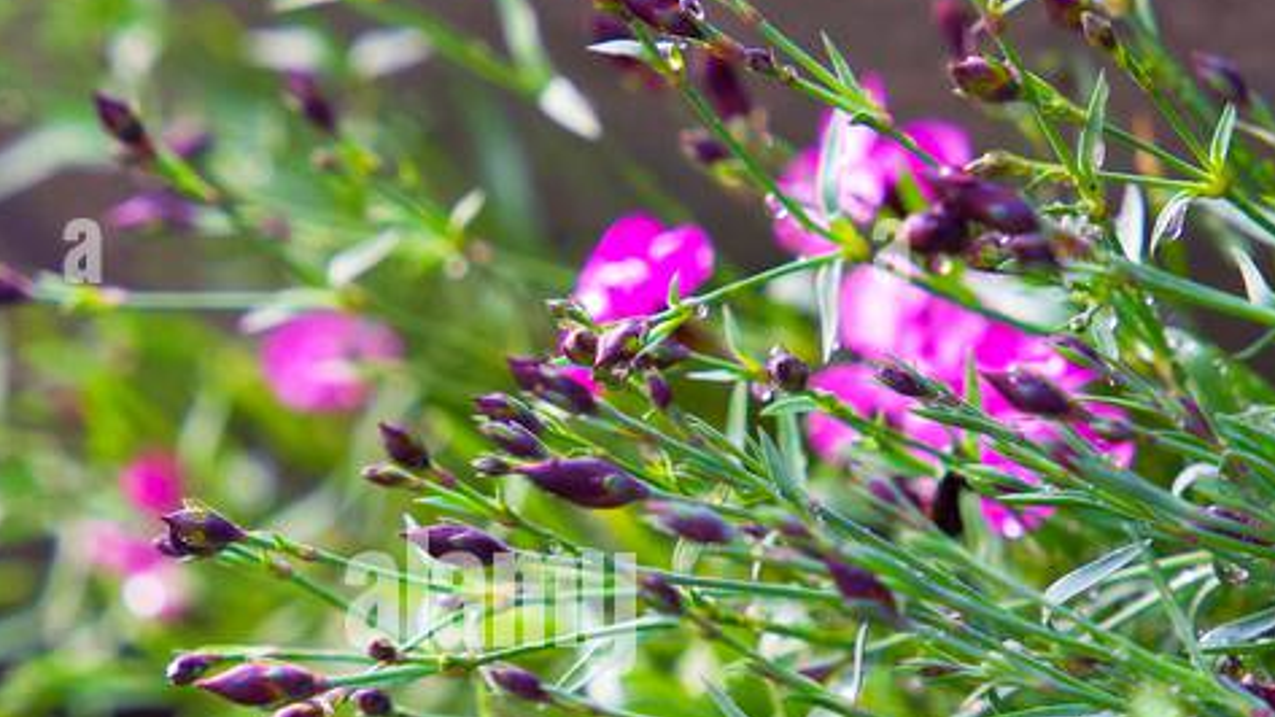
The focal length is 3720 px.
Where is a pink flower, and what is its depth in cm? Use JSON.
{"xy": [950, 362], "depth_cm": 43.2}
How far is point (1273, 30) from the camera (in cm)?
47.4
